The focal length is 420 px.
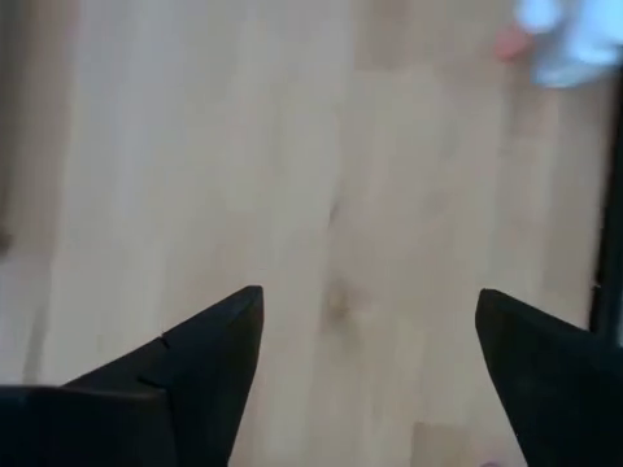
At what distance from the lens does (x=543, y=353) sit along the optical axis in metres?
0.073

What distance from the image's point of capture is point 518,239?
0.363m

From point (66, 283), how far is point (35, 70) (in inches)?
7.49

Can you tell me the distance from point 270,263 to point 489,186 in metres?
0.206

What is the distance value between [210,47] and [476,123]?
24.4 centimetres

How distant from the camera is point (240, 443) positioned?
37.4cm

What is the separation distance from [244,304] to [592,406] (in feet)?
0.221

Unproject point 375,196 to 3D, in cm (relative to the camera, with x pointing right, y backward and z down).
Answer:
(5.7, -36.8, -3.2)

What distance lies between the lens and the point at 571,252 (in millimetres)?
361

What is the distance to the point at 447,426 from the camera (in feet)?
1.198

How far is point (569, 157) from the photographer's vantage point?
1.186ft

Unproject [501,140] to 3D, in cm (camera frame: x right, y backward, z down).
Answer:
(16.9, -36.4, -8.2)

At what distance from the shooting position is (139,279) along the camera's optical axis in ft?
1.241

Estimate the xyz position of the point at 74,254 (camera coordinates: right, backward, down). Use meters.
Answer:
(-0.209, -0.381, 0.019)

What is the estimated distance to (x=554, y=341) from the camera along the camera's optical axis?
0.070 metres

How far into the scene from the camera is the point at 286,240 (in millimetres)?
372

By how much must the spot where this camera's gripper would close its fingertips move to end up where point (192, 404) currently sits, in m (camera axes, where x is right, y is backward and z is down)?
(-0.034, 0.044, 0.006)

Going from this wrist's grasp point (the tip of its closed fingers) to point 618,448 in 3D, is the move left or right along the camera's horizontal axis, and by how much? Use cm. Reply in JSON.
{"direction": "right", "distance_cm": 2.8}

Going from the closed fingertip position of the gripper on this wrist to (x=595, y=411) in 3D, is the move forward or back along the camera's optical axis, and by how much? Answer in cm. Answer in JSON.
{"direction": "back", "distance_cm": 4.8}

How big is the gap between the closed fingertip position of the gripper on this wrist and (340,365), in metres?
0.278

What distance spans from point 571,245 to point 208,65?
1.182 ft

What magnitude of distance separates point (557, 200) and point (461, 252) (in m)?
0.098
